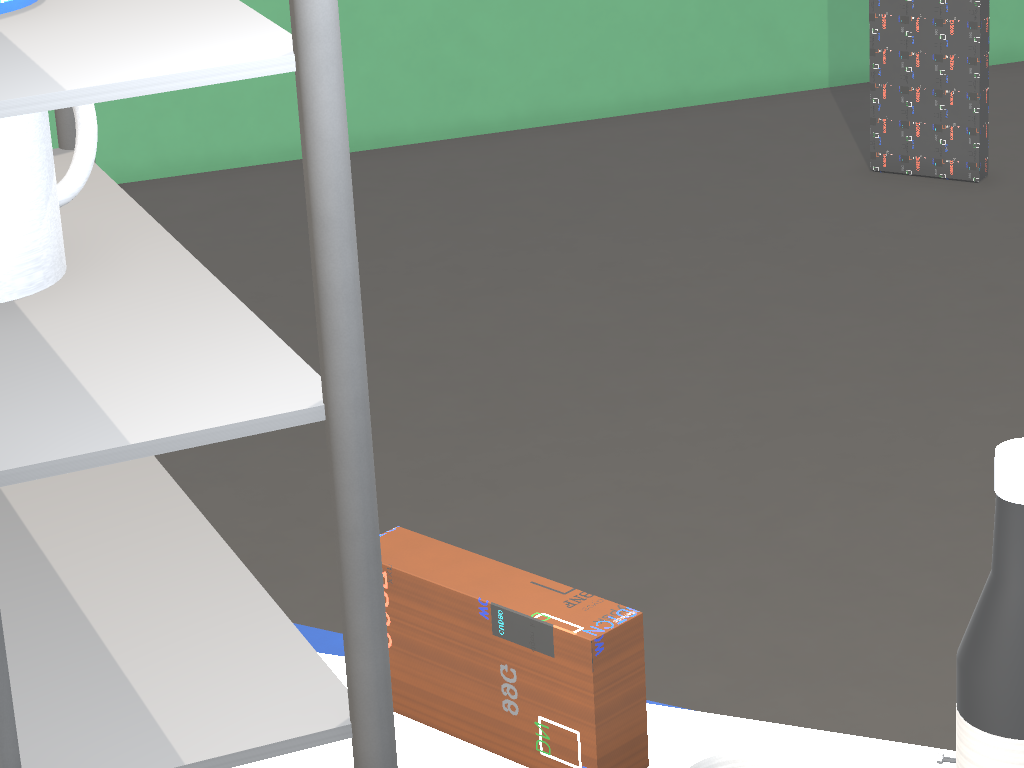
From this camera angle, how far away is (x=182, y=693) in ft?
3.799

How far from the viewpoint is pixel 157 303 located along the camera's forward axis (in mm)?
1194

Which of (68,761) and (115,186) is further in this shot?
(115,186)

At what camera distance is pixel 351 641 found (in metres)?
1.108

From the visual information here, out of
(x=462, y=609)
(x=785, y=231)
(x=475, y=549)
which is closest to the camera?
(x=462, y=609)

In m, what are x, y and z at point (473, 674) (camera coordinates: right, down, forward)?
(-0.019, 0.144, 1.384)

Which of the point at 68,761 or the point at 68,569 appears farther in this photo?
the point at 68,569

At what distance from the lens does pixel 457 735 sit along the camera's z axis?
1408mm

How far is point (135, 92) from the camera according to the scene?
1.005m

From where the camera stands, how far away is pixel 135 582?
4.138 ft

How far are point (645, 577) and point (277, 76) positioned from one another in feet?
5.724

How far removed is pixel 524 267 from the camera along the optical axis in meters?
4.063

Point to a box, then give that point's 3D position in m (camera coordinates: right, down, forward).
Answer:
[512,658], at (0.000, 0.133, 1.359)

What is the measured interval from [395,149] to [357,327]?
11.863ft

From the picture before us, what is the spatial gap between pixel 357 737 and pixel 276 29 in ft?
0.934

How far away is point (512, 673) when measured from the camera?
136.3 centimetres

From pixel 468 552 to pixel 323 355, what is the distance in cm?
36.4

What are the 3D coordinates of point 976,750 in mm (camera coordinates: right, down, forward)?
(193, 152, 1164)
